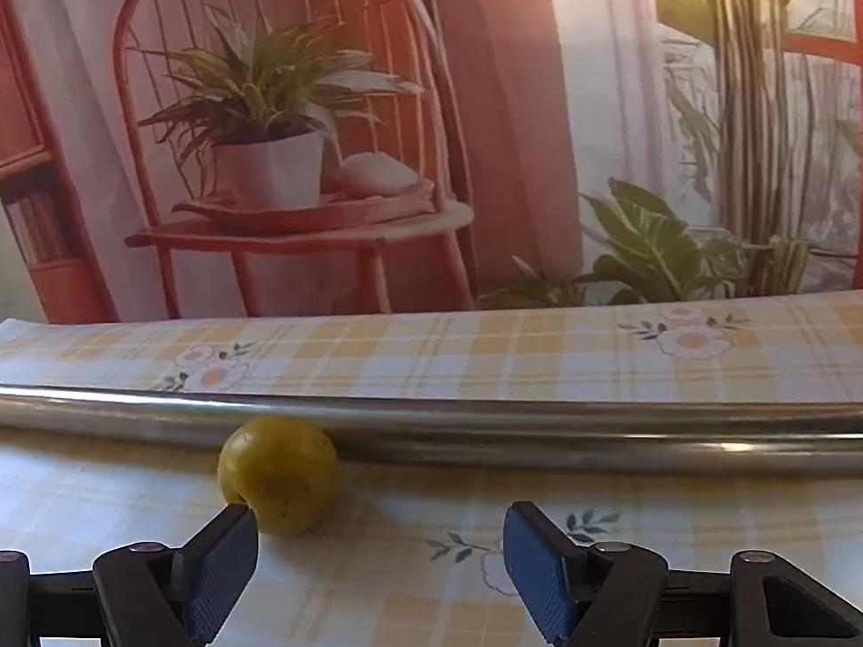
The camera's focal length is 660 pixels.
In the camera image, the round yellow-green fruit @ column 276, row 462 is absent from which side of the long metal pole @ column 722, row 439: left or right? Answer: Right.
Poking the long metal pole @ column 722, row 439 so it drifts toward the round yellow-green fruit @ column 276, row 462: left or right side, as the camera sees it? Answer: Right.
